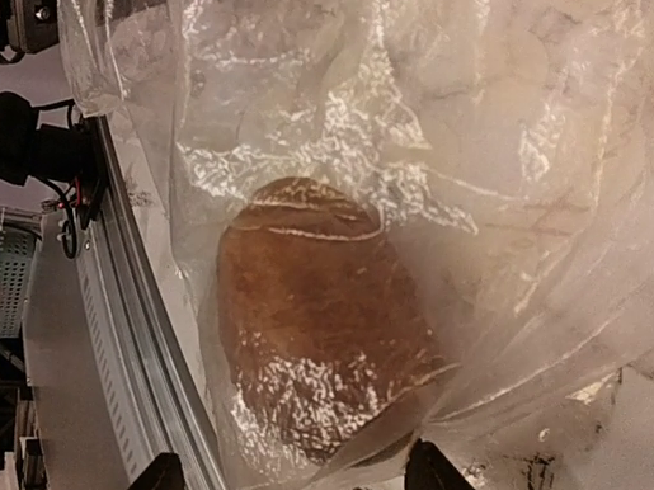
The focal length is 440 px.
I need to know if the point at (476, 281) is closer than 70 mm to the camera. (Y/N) N
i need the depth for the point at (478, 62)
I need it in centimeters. 13.0 cm
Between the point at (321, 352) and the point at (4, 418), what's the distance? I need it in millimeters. 3379 mm
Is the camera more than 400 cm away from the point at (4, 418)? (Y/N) N
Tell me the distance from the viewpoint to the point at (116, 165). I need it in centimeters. 37.1 cm
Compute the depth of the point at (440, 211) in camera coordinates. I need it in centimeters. 13.6 cm
